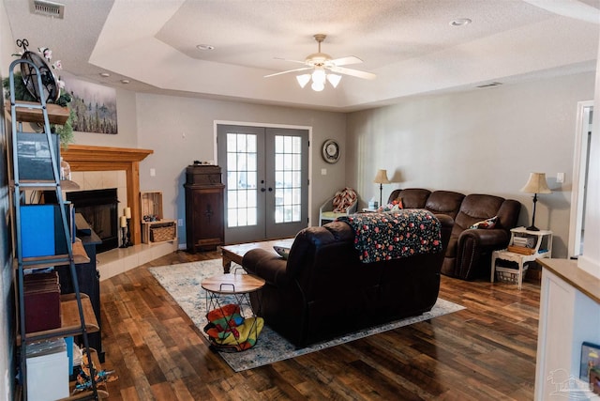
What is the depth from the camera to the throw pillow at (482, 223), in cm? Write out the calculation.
Opposite edges: (469, 228), (498, 218)
Actual span across the view ≈ 38.0 cm
Span in pixels = √((498 − 469)² + (228 − 218)²) = 31 px
Focal length ≈ 400 px
Depth = focal length × actual span / span in pixels = 400 × 38.0 / 31 = 490.3 cm
